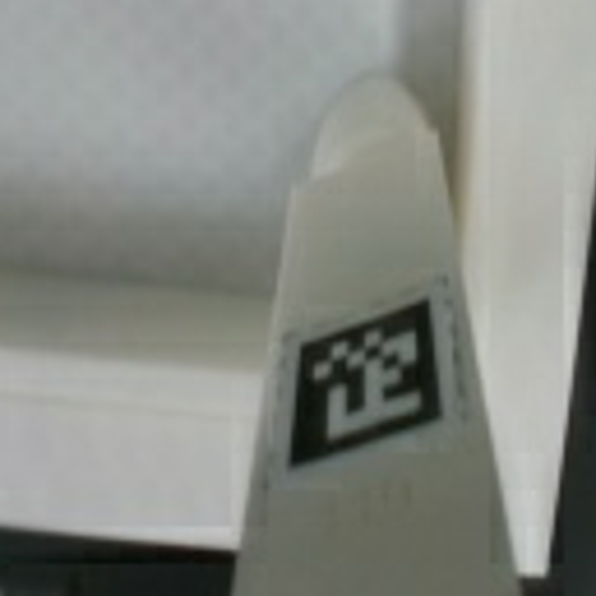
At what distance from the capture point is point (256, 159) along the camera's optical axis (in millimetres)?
190

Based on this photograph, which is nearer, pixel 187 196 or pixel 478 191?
pixel 478 191

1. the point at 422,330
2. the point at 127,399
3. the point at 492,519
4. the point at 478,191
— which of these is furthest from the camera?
the point at 127,399

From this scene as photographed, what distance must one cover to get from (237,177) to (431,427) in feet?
0.35

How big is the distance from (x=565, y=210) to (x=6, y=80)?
5.43 inches

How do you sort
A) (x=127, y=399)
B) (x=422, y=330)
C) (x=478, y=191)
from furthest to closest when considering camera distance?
(x=127, y=399) → (x=478, y=191) → (x=422, y=330)

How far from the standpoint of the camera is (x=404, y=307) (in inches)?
4.43

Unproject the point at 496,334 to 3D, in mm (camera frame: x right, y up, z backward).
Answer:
(46, -5, -167)

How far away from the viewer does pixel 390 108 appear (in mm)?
169

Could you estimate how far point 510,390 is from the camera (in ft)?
0.56

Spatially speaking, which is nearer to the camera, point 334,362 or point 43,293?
point 334,362

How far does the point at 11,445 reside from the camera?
185mm

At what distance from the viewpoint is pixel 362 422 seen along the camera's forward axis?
0.322 ft

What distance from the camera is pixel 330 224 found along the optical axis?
0.14 m

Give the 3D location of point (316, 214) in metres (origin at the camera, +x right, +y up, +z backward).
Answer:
(0.004, 0.009, -0.142)

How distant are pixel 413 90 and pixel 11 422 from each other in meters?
0.11

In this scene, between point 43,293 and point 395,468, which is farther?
point 43,293

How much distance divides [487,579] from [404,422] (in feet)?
0.07

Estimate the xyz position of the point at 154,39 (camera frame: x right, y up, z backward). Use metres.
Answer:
(-0.036, 0.036, -0.185)

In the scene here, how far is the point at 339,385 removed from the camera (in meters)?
0.10

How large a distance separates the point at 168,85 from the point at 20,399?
2.20 inches

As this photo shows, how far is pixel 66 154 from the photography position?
0.634 feet

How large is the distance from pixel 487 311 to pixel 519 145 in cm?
2.3
